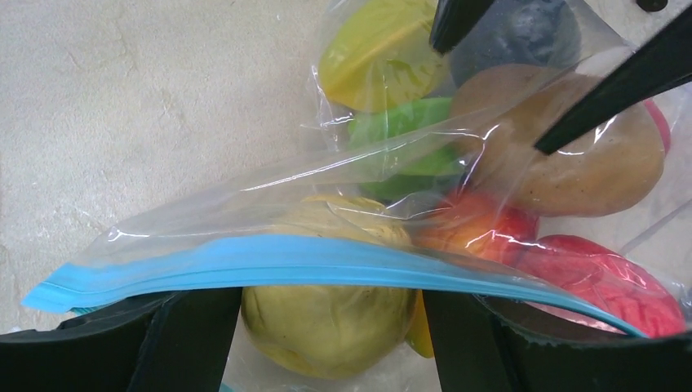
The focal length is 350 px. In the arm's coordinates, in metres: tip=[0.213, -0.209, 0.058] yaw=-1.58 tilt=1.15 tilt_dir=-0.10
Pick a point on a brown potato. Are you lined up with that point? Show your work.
Brown potato: pixel (587, 181)
Where the gripper would land if it went straight down: (320, 267)
Offset right in the picture: about 0.105 m
Offset up in the picture: about 0.030 m
Picture right, in the arm's axes = (cos(yaw), sin(yaw)) = (cos(-1.58), sin(-1.58)) = (-0.009, -1.000)
Picture up, in the arm's axes = (-sin(yaw), cos(yaw)) = (1.000, -0.009)
Move = offset right * picture right + offset up * picture up = 0.105 * (-0.009, -1.000) + 0.030 * (1.000, -0.009) = (0.029, -0.105) m
New position = tip + move = (0.213, -0.209) + (0.029, -0.105) = (0.242, -0.314) m
Distance to move = sqrt(0.029^2 + (-0.105)^2) = 0.109 m
Lined up (within 0.02 m)? 0.109 >= 0.02, so no
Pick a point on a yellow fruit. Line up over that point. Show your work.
Yellow fruit: pixel (380, 67)
Where the gripper would land if it went straight down: (320, 267)
Offset right in the picture: about 0.021 m
Offset up in the picture: about 0.093 m
Picture right, in the arm's axes = (cos(yaw), sin(yaw)) = (cos(-1.58), sin(-1.58)) = (-0.009, -1.000)
Picture up, in the arm's axes = (-sin(yaw), cos(yaw)) = (1.000, -0.009)
Move = offset right * picture right + offset up * picture up = 0.021 * (-0.009, -1.000) + 0.093 * (1.000, -0.009) = (0.093, -0.022) m
New position = tip + move = (0.213, -0.209) + (0.093, -0.022) = (0.306, -0.231) m
Distance to move = sqrt(0.093^2 + (-0.022)^2) = 0.096 m
Lined up to begin with (within 0.02 m)? 0.096 >= 0.02, so no
